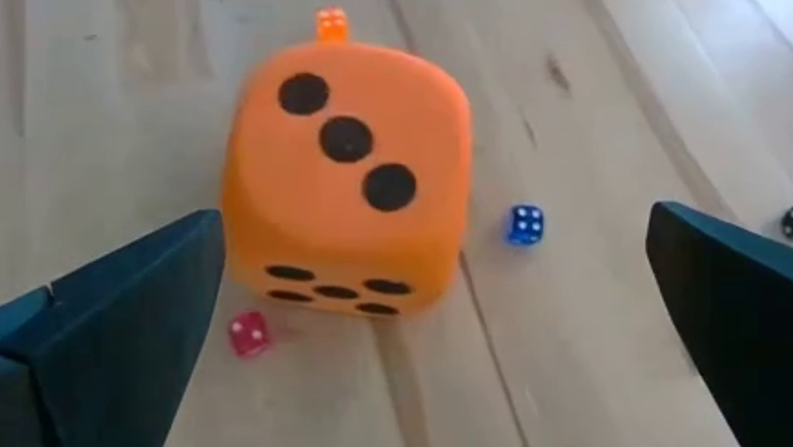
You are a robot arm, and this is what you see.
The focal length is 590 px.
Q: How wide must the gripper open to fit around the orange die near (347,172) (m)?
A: 0.078 metres.
